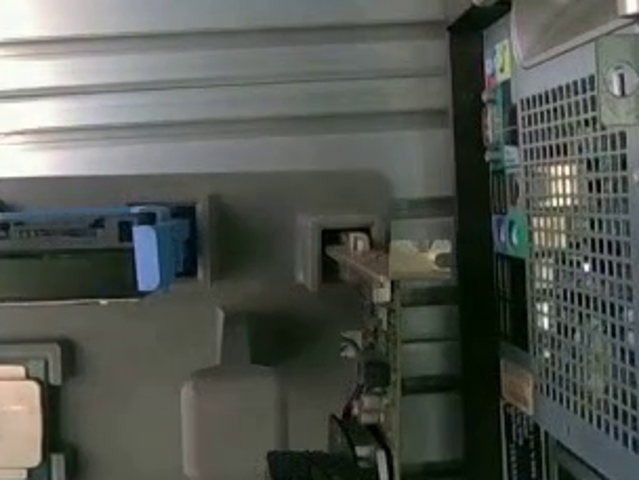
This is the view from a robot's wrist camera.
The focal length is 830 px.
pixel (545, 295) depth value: 308 millimetres
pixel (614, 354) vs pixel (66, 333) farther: pixel (66, 333)
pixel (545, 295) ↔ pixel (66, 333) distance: 201 millimetres
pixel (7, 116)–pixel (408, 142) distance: 180 millimetres
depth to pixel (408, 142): 375 millimetres
